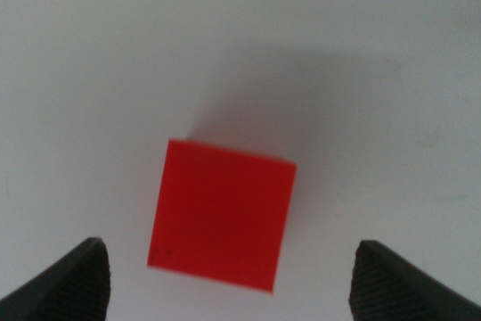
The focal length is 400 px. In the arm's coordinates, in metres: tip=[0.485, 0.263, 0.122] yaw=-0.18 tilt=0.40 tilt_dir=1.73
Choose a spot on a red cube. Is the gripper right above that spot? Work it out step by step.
Red cube: at (224, 193)
Spot straight below the gripper: (238, 246)
Offset right in the picture ≈ -0.005 m
Offset up in the picture ≈ 0.019 m
Picture right, in the arm's axes = (cos(yaw), sin(yaw)) = (cos(-0.18), sin(-0.18)) = (0.984, -0.179)
Picture up, in the arm's axes = (-sin(yaw), cos(yaw)) = (0.179, 0.984)
Move = offset right × picture right + offset up × picture up = -0.005 × (0.984, -0.179) + 0.019 × (0.179, 0.984) = (-0.002, 0.020) m
New position = tip + move = (0.485, 0.263) + (-0.002, 0.020) = (0.483, 0.283) m
Length of the move = √((-0.002)² + 0.020²) = 0.02010 m
Lined up (within 0.02 m)? 0.02010 ≥ 0.02, so no
